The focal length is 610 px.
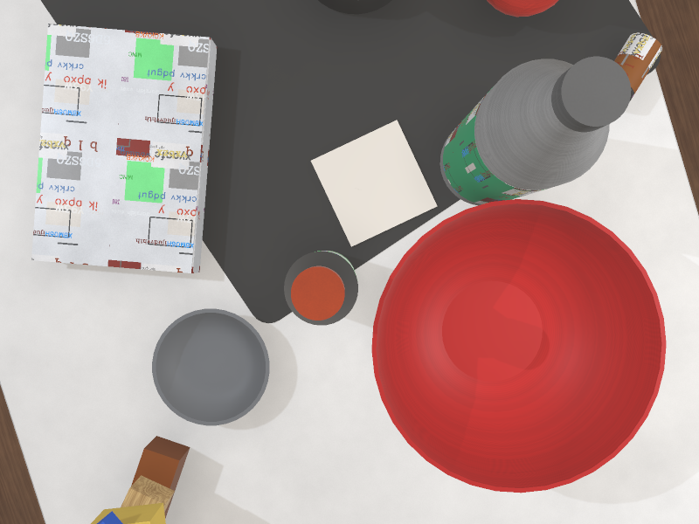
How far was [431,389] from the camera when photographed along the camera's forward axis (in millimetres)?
469

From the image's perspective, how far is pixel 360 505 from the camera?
1.605ft

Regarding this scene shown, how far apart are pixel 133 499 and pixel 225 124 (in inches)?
11.20

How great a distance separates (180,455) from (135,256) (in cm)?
15.4

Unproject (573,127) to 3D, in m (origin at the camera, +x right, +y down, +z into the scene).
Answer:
(0.099, -0.060, 0.273)

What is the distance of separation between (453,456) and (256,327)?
178 millimetres

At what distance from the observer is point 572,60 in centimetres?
48.1

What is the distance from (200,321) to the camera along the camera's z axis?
47.4cm

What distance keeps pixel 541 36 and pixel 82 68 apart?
0.35 meters

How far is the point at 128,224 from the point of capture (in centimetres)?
46.0

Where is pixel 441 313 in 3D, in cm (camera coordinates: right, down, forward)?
(7.2, 4.0, 48.1)

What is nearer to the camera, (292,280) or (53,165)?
(292,280)

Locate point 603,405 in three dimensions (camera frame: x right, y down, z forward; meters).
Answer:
(0.182, 0.103, 0.442)

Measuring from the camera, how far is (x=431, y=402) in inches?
18.20

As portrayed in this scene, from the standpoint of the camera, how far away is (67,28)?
0.46 meters

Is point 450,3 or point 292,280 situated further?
point 450,3

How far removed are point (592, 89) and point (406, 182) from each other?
0.23 meters

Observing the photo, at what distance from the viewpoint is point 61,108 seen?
1.503 ft

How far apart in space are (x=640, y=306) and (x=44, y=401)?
1.487 ft

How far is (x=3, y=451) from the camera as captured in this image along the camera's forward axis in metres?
1.39
